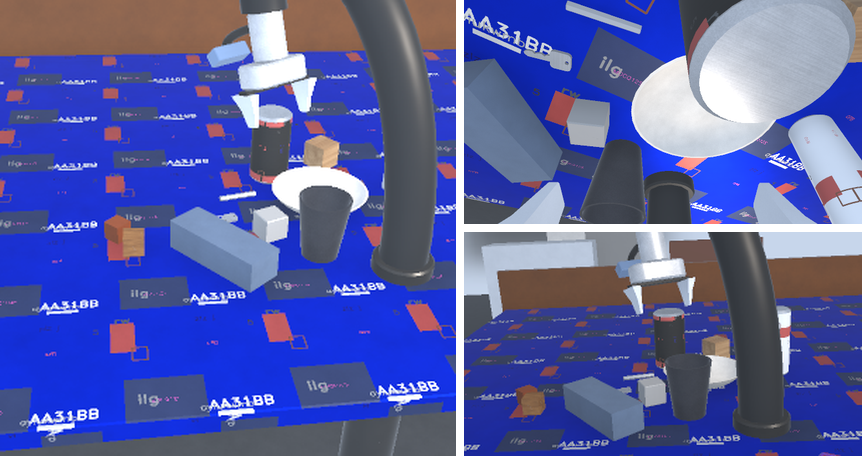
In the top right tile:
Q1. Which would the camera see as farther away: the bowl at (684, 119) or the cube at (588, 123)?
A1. bowl

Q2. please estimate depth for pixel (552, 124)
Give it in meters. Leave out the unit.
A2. 0.299

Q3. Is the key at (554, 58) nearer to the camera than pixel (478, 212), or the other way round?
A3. key at (554, 58)

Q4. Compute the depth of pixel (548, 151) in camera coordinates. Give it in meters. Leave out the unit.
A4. 0.307

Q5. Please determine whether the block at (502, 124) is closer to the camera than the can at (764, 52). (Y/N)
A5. N.

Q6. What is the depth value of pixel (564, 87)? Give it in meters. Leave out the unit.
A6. 0.256

